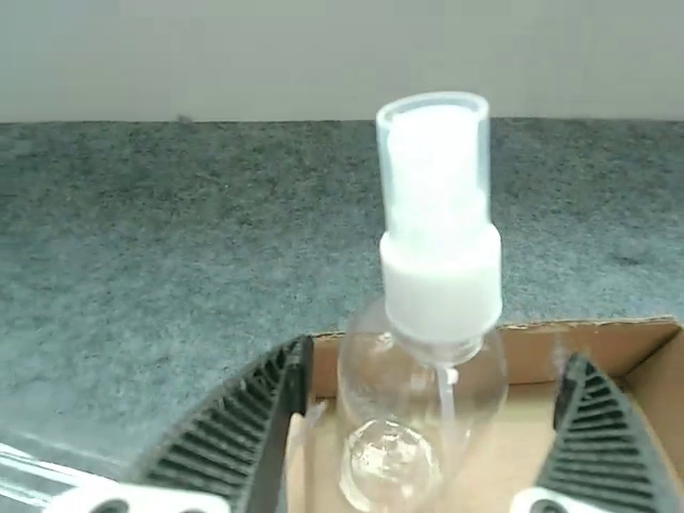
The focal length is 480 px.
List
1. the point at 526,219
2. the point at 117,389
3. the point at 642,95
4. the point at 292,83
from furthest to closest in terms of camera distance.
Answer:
the point at 642,95, the point at 292,83, the point at 526,219, the point at 117,389

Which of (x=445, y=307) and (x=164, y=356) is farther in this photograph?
(x=164, y=356)

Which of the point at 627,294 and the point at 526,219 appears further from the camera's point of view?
the point at 526,219

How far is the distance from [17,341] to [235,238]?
0.346 ft

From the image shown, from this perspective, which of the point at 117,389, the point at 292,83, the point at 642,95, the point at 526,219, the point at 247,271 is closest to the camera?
the point at 117,389

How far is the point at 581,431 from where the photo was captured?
0.090 meters

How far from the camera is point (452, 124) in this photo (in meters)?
0.078

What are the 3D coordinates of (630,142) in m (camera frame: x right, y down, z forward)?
(0.190, -0.079, 0.333)

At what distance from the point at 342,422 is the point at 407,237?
123 millimetres

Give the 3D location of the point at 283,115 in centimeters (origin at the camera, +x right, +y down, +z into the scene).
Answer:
(-4.7, -9.5, 32.4)

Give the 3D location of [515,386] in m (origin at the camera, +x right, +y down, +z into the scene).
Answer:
(0.069, 0.055, 0.207)

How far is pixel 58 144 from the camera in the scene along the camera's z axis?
0.294 meters

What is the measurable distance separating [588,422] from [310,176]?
22.4cm

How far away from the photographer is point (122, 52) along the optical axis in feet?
0.925

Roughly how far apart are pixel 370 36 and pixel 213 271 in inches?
6.61

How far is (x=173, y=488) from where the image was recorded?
78 mm

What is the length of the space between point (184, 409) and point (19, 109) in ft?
0.773

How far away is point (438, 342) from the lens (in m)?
0.096

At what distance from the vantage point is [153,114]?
1.031ft

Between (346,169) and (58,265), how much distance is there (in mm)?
163

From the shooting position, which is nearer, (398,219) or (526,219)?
(398,219)

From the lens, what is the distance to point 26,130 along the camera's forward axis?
0.303m

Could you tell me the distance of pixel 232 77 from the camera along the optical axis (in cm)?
30.0
